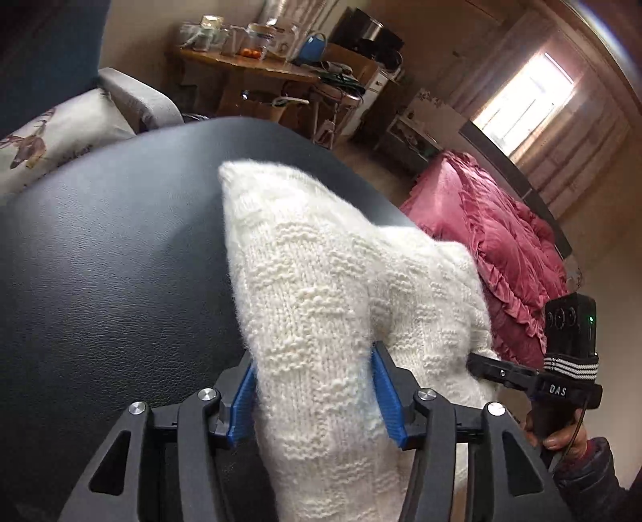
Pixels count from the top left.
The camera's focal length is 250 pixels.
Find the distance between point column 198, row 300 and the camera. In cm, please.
18.9 centimeters.
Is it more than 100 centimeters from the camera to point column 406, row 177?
Yes.
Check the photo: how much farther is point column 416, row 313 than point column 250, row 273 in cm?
4.5 centimeters.
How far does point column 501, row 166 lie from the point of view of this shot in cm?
176.4 centimeters.
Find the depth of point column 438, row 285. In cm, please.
17.7 centimeters.
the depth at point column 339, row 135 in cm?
167.7 centimeters.
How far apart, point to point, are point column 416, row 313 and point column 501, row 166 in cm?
265.2 centimeters.
